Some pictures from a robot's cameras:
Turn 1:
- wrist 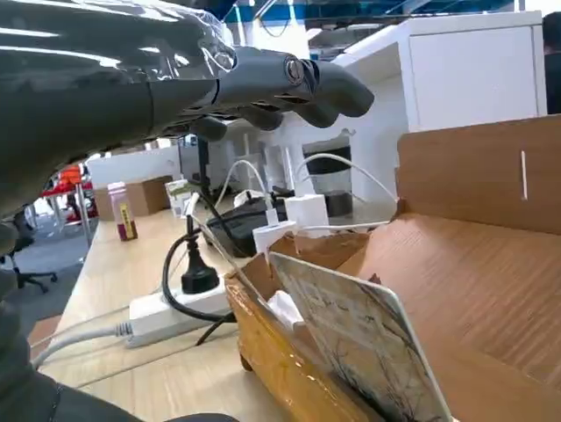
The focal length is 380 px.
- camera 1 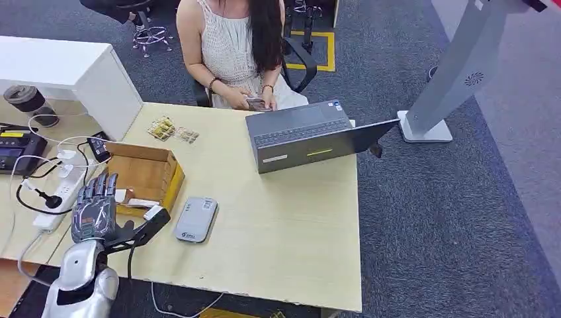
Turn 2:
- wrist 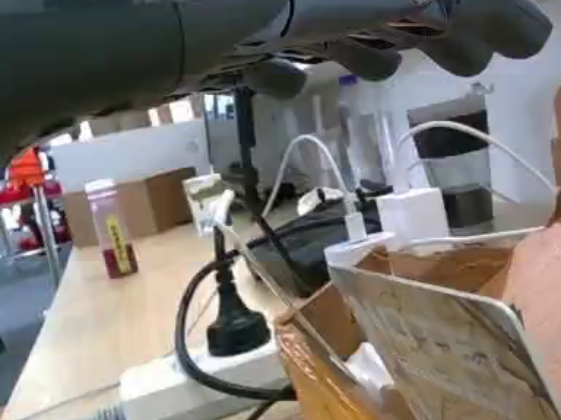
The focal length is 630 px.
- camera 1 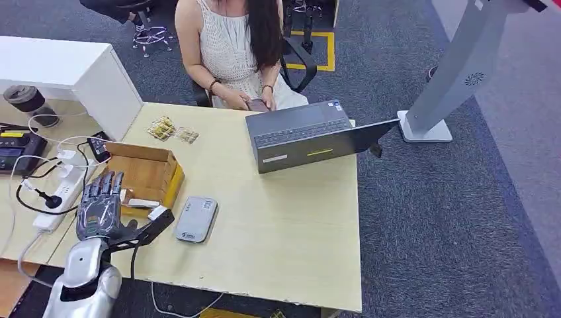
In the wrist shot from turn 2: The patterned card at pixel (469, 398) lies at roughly 100 millimetres from the camera.
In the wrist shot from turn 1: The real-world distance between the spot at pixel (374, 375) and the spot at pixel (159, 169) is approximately 1456 millimetres.
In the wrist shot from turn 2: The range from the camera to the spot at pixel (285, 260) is 526 millimetres.
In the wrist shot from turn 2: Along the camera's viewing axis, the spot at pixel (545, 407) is 80 millimetres out.
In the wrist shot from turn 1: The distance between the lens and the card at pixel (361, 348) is 102 millimetres.
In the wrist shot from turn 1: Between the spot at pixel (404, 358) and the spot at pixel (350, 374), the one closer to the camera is the spot at pixel (404, 358).
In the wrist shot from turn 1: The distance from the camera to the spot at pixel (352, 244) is 284 millimetres.
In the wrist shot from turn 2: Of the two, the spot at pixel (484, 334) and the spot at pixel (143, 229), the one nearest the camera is the spot at pixel (484, 334).
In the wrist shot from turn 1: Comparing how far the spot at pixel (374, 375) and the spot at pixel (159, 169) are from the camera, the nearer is the spot at pixel (374, 375).
